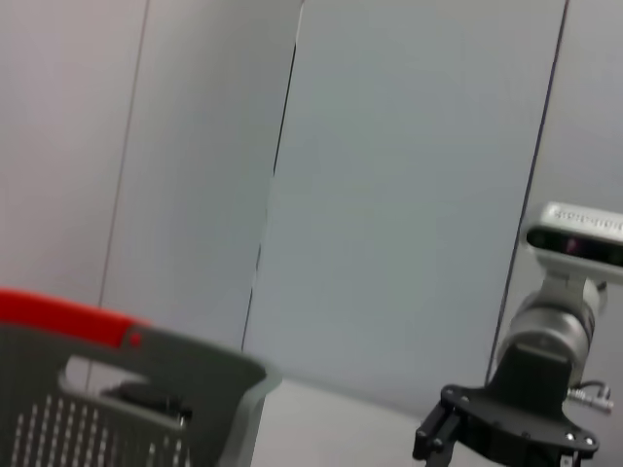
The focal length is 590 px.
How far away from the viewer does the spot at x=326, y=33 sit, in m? 0.926 meters
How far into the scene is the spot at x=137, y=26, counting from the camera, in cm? 59.1 centimeters
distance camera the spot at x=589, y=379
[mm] 803 millimeters
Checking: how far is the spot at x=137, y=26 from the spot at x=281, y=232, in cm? 42.8 centimeters
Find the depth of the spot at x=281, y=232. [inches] 37.3 inches
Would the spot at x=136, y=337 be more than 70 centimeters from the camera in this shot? no
